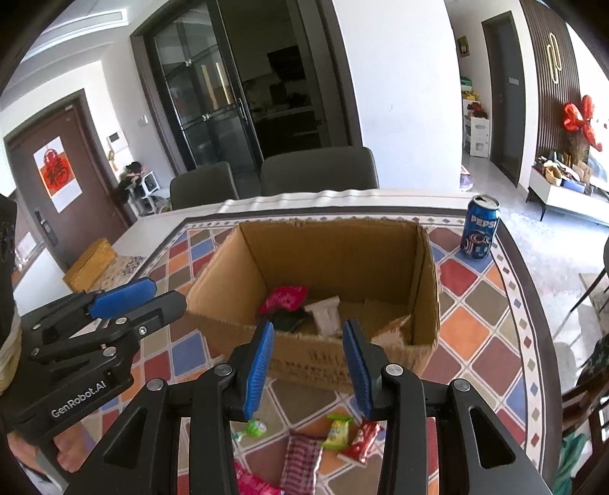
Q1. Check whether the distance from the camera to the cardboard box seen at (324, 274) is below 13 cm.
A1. no

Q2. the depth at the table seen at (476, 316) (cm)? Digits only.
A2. 27.9

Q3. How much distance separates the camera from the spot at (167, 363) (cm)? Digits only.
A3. 33.2

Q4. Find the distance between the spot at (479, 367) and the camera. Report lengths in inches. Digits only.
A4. 8.8

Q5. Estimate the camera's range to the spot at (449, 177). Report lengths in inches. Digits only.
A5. 46.2

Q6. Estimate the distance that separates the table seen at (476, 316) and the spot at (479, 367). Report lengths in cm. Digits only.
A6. 8.3

